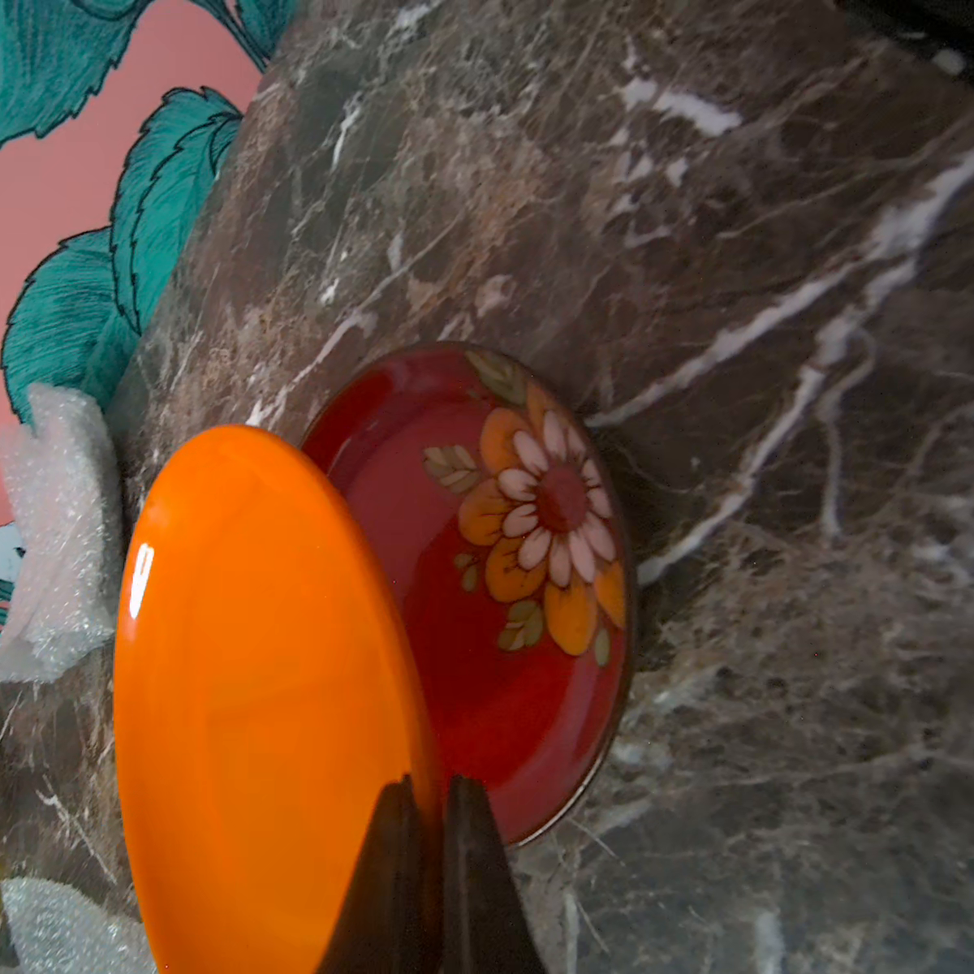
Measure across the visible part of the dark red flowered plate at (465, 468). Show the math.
True span ≈ 13.4 cm
Opposite edges: (406, 350), (591, 774)
Apparent span = √((591 − 406)² + (774 − 350)²) = 463 px
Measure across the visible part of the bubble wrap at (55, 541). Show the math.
True span ≈ 20.2 cm
Opposite edges: (38, 680), (74, 390)
Apparent span = √((74 − 38)² + (680 − 390)²) = 292 px
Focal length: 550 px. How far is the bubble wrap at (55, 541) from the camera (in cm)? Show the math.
Depth = focal length × true span ÷ apparent span = 550 × 20.2 ÷ 292 = 38.0 cm
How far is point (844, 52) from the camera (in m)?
0.133
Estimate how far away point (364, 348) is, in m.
0.236
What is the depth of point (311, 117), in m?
0.270
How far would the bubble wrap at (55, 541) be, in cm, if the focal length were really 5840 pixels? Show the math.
Depth = focal length × true span ÷ apparent span = 5840 × 20.2 ÷ 292 = 404.0 cm
